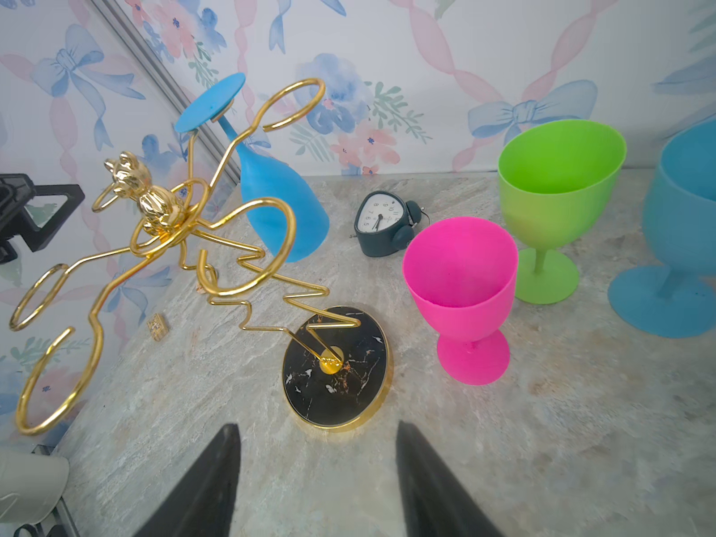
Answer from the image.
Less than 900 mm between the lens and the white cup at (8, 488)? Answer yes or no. Yes.
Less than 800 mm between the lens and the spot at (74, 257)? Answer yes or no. Yes.
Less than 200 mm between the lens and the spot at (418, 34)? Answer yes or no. No.
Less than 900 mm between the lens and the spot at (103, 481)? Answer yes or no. Yes.
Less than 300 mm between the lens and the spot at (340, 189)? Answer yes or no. No.
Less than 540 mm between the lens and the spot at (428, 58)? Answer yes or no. Yes.
